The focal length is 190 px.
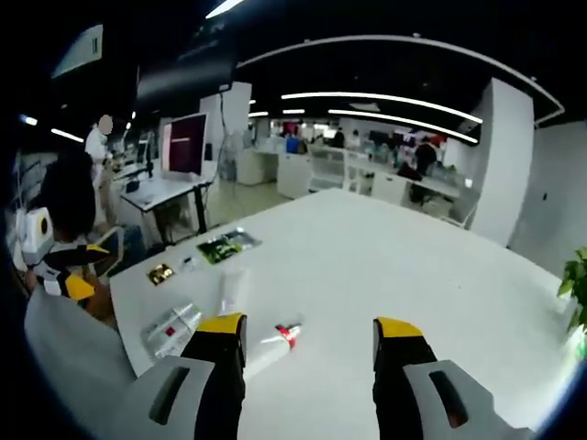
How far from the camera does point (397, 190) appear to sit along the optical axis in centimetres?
216.1

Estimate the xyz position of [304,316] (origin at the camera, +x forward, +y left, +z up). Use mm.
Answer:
(324, 2, -156)

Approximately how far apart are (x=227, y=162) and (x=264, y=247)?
3827mm

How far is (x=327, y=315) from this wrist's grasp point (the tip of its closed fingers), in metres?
0.228

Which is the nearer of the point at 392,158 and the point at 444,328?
the point at 444,328

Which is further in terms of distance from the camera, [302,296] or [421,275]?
[421,275]

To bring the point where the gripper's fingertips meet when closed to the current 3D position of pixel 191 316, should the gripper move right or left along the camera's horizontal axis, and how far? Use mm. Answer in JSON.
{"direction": "left", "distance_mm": 201}

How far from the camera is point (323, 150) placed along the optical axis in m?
1.918

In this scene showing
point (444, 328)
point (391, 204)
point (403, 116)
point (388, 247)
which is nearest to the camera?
point (444, 328)

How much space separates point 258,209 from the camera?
2677mm

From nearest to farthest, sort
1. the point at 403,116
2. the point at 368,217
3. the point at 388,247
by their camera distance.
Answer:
1. the point at 388,247
2. the point at 368,217
3. the point at 403,116

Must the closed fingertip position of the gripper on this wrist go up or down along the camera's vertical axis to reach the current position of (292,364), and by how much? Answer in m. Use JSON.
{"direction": "down", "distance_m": 0.144}

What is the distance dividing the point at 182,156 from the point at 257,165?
3192 millimetres

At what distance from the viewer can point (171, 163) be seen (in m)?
0.640

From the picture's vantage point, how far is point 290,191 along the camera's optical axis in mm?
3039

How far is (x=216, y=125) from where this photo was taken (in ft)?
11.845

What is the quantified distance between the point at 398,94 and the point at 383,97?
422 millimetres

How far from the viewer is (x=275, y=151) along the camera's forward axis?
3038mm

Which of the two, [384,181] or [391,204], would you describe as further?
[384,181]

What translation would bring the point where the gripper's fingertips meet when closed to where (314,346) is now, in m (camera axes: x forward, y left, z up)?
(0.140, -0.003, -0.131)

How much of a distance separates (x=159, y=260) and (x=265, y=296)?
0.315m

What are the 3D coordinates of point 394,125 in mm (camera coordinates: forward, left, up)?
(4112, -2308, 2693)

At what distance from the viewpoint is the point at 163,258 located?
41.6 centimetres

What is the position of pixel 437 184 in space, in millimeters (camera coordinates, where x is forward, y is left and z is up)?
(2289, -1900, 646)

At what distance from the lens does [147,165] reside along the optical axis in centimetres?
100.0

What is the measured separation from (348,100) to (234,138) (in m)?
3.101

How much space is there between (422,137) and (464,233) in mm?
4473
